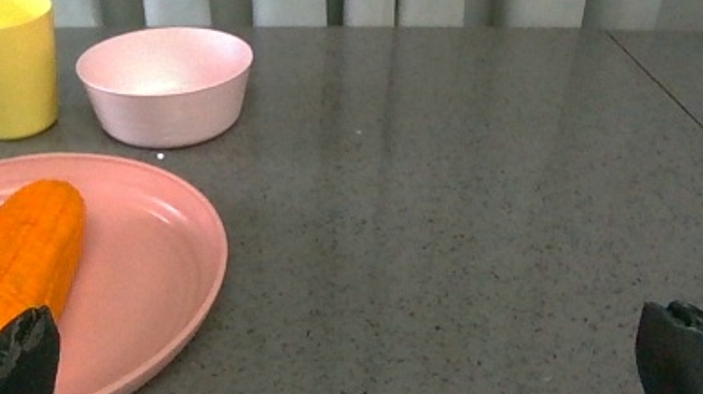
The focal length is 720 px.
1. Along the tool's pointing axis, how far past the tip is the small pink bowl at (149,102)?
The small pink bowl at (149,102) is 33.5 centimetres ahead.
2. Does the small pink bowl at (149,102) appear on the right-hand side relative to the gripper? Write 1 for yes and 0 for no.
0
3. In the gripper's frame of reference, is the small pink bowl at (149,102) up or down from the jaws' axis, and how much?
The gripper's vertical error to the small pink bowl at (149,102), expressed in its own frame, is 12.6 centimetres down.
